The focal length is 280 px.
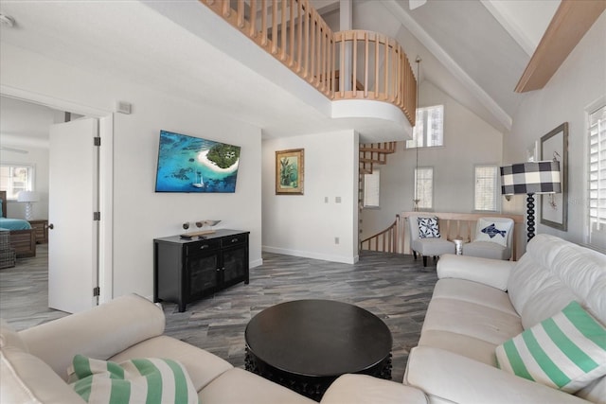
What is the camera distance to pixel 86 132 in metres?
2.80

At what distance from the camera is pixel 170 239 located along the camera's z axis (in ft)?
10.2

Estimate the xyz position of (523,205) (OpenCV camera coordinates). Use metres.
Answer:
(3.96, 0.07, 5.12)

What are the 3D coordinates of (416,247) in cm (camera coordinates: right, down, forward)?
(191, 77, 480)

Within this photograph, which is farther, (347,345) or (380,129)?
(380,129)

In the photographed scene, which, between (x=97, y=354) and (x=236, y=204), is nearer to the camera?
(x=97, y=354)

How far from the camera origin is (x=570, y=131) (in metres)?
2.41

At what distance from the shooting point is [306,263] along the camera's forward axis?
16.1 feet

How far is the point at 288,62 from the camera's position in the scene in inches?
113

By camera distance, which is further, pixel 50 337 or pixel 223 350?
pixel 223 350

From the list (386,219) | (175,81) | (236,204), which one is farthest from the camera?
(386,219)

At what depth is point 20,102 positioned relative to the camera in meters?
3.93

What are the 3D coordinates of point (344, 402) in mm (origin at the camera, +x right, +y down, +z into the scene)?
(126, 615, 872)

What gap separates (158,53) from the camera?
2.22 meters

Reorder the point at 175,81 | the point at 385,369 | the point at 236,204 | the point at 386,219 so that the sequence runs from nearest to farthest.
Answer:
the point at 385,369, the point at 175,81, the point at 236,204, the point at 386,219

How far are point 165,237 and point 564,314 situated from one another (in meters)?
3.35

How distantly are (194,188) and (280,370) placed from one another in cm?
272

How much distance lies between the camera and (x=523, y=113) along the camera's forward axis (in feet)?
14.0

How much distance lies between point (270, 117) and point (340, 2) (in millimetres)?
2477

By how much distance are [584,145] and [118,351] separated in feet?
10.7

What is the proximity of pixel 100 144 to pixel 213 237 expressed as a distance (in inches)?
57.2

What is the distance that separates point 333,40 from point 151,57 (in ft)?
7.82

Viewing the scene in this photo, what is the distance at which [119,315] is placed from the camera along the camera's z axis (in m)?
1.41
